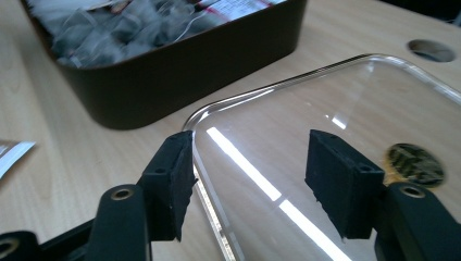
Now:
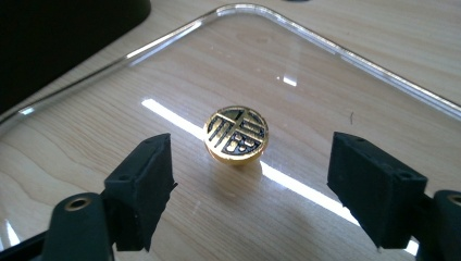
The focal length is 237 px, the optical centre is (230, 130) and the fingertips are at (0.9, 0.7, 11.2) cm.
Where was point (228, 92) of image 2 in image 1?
[378, 129]
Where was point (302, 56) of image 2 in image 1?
[445, 112]
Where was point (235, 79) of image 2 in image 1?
[382, 119]
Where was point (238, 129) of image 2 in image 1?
[414, 163]
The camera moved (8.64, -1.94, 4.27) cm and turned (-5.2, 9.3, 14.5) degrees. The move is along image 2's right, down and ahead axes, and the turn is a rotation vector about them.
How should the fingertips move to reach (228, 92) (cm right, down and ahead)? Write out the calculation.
In image 1: (378, 129)
Lens distortion: small
Corrected for the turn = (378, 129) rotated by (5.2, -9.3, -14.5) degrees = (324, 79)
Parallax in x = 324 − 228 = 96 px
Pixels from centre = 324 − 230 = 94 px
Depth = (focal length × move right − pixels from centre × move ahead) / parallax = (237 × 8.64 − 94 × 4.27) / 96 = (2047.68 − 401.38) / 96 = 1646.3 / 96 = 17.1 cm
Right of the camera = (x − centre x) × depth / focal length = (228 − 230) × 17.1 / 237 = -0.1 cm
Down from the camera = (y − centre y) × depth / focal length = (92 − 130) × 17.1 / 237 = -2.7 cm
From the fingertips = (right, down, depth) − fingertips = (-0.1, -2.7, 17.1) − (0.9, 0.7, 11.2) = (-1.0, -3.4, 5.9) cm
Would the fingertips close on that exact spot? no
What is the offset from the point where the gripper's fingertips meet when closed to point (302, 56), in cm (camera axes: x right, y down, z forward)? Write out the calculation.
In image 1: (445, 112)
Lens distortion: small
Corrected for the turn = (445, 112) rotated by (5.2, -9.3, -14.5) degrees = (375, 50)
Parallax in x = 375 − 302 = 73 px
Pixels from centre = 375 − 230 = 145 px
Depth = (focal length × move right − pixels from centre × move ahead) / parallax = (237 × 8.64 − 145 × 4.27) / 73 = (2047.68 − 619.15) / 73 = 1428.53 / 73 = 19.6 cm
Right of the camera = (x − centre x) × depth / focal length = (302 − 230) × 19.6 / 237 = 6.0 cm
Down from the camera = (y − centre y) × depth / focal length = (56 − 130) × 19.6 / 237 = -6.1 cm
From the fingertips = (right, down, depth) − fingertips = (6.0, -6.1, 19.6) − (0.9, 0.7, 11.2) = (5.1, -6.8, 8.4) cm
Would the fingertips close on that exact spot? no
